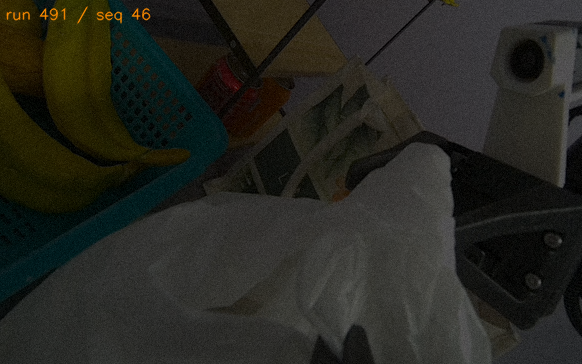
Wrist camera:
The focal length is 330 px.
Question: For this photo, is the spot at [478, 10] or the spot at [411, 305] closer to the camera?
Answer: The spot at [411, 305]

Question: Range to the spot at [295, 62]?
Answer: 415mm

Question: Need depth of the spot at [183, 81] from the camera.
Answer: 373mm

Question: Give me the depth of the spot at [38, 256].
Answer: 214mm

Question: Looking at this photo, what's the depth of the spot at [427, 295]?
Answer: 90mm

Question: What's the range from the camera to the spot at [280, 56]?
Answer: 393mm

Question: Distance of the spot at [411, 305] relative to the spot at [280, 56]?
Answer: 351mm

